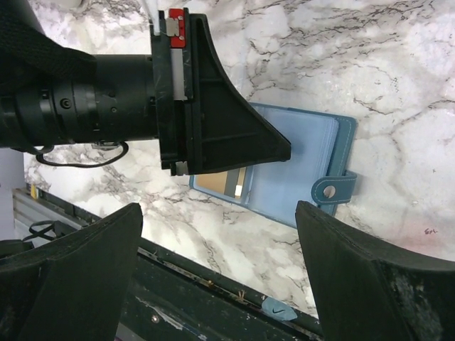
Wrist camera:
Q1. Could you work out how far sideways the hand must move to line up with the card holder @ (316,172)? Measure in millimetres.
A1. It comes to 79 mm to the right.

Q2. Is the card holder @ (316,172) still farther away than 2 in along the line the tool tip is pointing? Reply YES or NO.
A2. YES.

